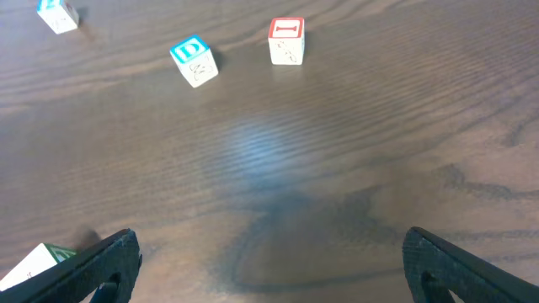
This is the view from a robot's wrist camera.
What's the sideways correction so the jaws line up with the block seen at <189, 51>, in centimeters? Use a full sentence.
The TCP must translate sideways to align with the block seen at <189, 51>, by 7.2 cm left.
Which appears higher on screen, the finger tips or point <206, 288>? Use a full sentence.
The finger tips are higher in the image.
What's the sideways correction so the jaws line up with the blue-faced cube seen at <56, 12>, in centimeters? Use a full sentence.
The TCP must translate sideways to align with the blue-faced cube seen at <56, 12>, by 25.8 cm left.
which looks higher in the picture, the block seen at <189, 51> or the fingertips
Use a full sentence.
In the picture, the block seen at <189, 51> appears higher than the fingertips.
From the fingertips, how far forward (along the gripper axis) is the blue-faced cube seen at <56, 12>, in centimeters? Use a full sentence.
The gripper's remaining advance to be level with the blue-faced cube seen at <56, 12> is 29.6 cm.
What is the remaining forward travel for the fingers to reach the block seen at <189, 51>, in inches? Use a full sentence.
In the gripper's forward direction, the gap from the tips to the block seen at <189, 51> measures 7.5 in.
